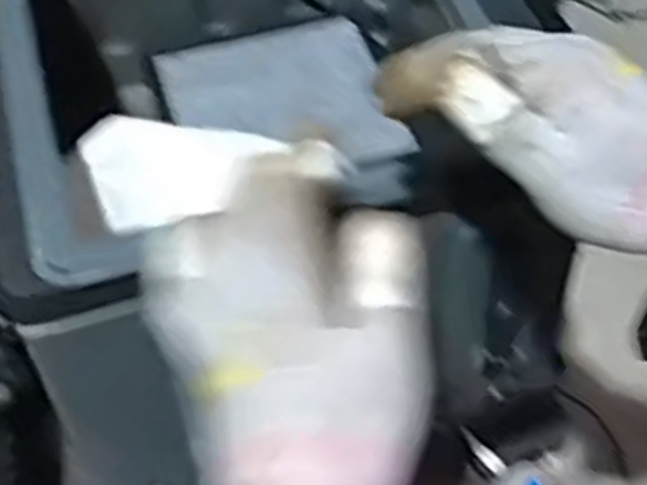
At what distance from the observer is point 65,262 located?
0.512 meters

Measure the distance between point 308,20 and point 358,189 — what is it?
383mm

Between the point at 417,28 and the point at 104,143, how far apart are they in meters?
0.324

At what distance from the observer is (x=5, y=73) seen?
1.998ft

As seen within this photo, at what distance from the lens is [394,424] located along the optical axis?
1.270ft

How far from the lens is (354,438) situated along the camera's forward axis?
38.3 centimetres

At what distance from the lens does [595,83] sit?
37.4 cm

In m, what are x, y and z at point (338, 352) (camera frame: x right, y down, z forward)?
(0.007, 0.041, 0.389)

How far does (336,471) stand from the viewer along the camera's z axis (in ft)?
1.246

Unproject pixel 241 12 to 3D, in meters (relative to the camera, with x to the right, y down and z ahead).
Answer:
(-0.068, -0.198, 0.870)

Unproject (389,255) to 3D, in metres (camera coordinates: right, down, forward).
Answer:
(0.027, 0.005, 0.401)

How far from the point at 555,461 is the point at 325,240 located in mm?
737

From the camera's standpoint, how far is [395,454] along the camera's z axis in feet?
1.268

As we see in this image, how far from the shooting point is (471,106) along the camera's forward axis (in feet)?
1.260

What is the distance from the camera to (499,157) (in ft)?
1.279
